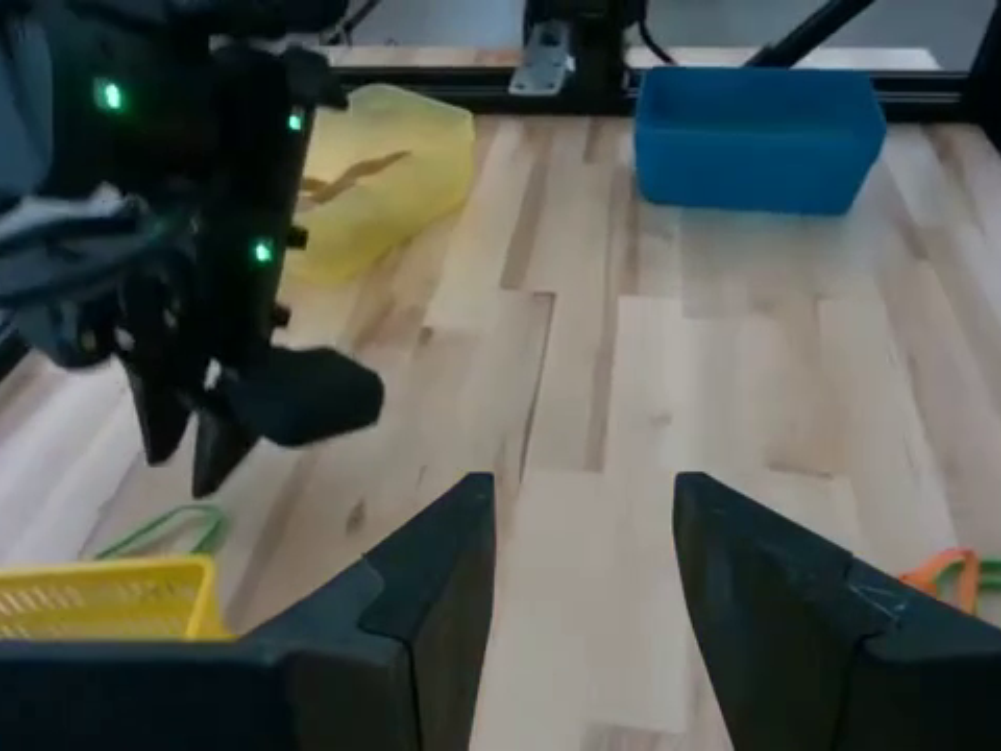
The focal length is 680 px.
[request] i wonder if the bright blue basket located at x=758, y=136 is wider than 30 centimeters
[reply] Nope
[request] Estimate how far from the lens the bright blue basket located at x=758, y=136 is. Give it in centimetres. Digits only.
[reply] 50.0
[request] the depth at the translucent yellow tray located at x=386, y=178 in centimetres? Digits only.
[reply] 49.9
[request] How far does the yellow basket located at x=136, y=597 lie from the point of view of this shot in centimetres? Digits only.
[reply] 28.9
